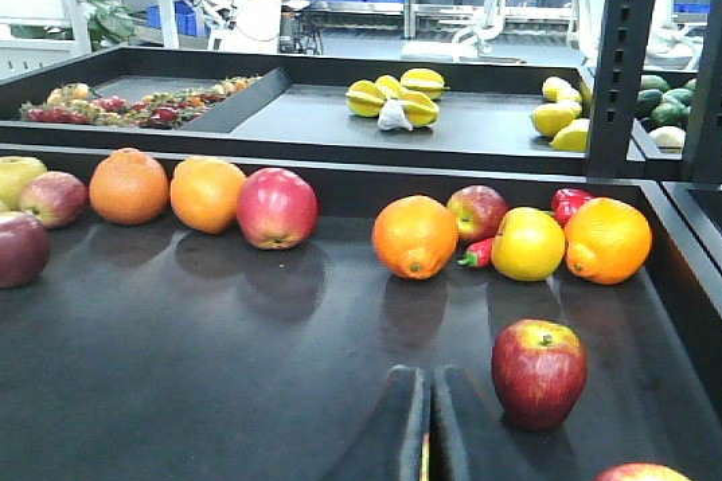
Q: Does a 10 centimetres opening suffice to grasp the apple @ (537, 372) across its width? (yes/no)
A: yes
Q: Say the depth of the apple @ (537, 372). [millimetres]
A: 493
